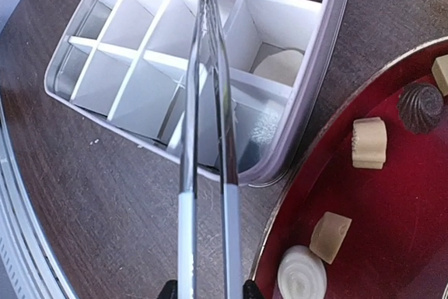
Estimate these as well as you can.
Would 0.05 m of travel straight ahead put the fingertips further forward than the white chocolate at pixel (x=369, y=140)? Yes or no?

Yes

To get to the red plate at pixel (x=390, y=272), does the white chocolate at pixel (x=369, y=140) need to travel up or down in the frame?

Down

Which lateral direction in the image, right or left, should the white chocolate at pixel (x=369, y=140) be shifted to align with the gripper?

Left

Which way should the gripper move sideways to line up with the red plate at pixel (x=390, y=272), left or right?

Right

